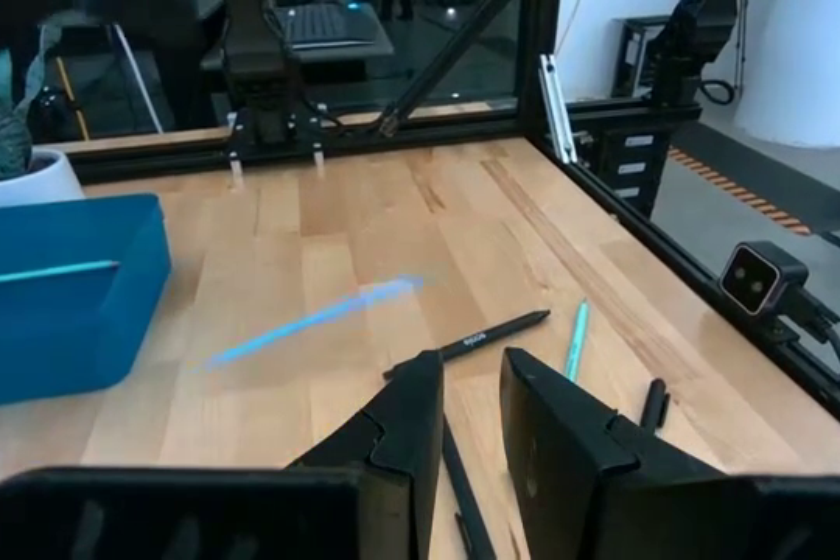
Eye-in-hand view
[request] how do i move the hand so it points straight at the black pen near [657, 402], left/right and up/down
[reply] 5.4 in right and 5.0 in down to line up with the black pen near [657, 402].
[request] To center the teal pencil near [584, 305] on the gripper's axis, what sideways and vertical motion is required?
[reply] To line the gripper up with the teal pencil near [584, 305] in its own frame, it should move 4.6 in right and 4.0 in down.
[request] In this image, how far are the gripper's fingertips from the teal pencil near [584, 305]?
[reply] It's 12.9 in.
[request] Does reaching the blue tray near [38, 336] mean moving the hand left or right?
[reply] Left!
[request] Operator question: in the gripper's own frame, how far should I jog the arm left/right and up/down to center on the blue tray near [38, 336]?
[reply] To line the gripper up with the blue tray near [38, 336] in its own frame, it should move 10.0 in left and 3.2 in down.
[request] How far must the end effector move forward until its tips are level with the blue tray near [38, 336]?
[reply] Around 7.3 in forward.
